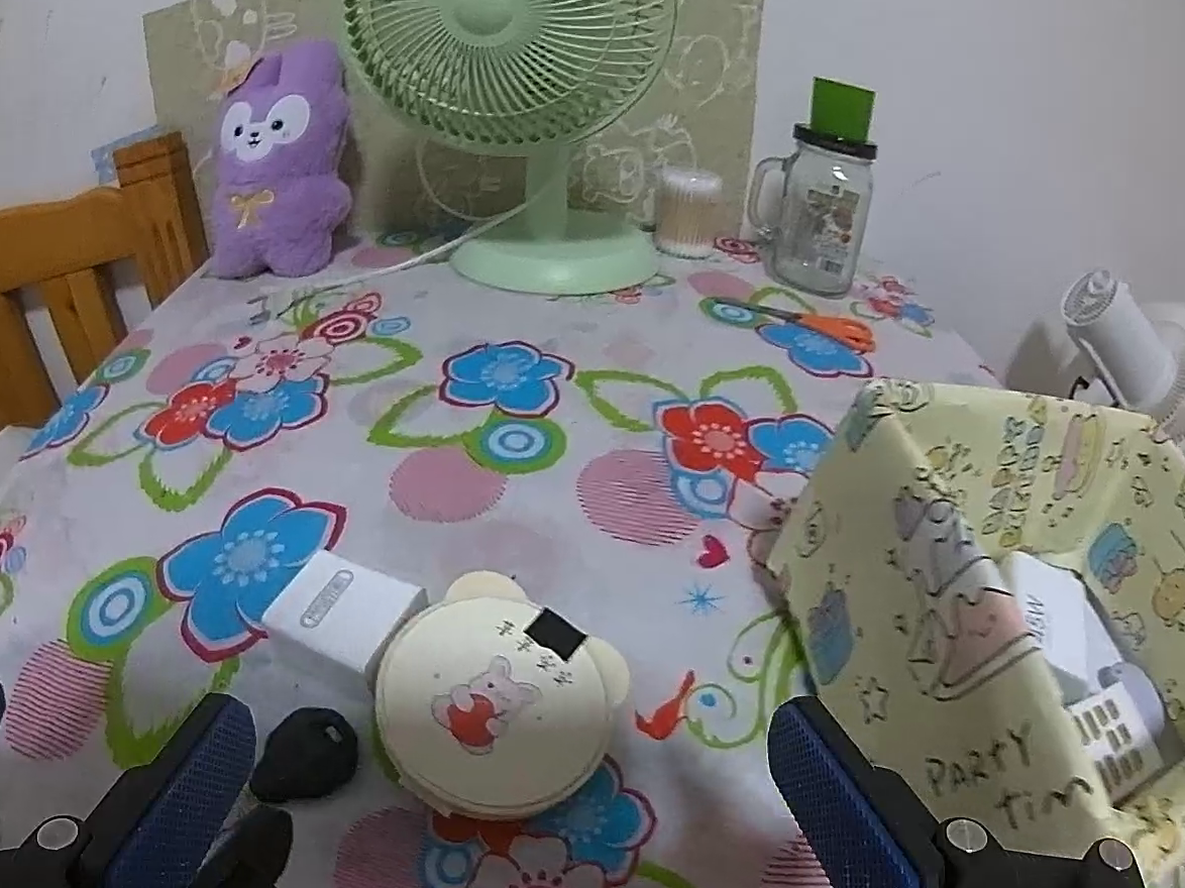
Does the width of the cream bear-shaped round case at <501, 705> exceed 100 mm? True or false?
false
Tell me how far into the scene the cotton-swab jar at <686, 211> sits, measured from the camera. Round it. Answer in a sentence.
Relative to the camera, the cotton-swab jar at <686, 211> sits at a depth of 0.48 m.
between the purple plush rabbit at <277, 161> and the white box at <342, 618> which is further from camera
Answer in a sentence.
When the purple plush rabbit at <277, 161> and the white box at <342, 618> are compared by camera distance, the farther is the purple plush rabbit.
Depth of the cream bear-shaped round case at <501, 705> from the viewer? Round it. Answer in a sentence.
The distance from the camera to the cream bear-shaped round case at <501, 705> is 0.18 m.
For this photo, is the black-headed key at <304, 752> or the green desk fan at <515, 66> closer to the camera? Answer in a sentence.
Between the black-headed key at <304, 752> and the green desk fan at <515, 66>, the one that comes first in depth is the black-headed key.
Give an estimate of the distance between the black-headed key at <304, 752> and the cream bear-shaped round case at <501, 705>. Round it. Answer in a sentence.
The segment joining the black-headed key at <304, 752> and the cream bear-shaped round case at <501, 705> has a length of 0.07 m.
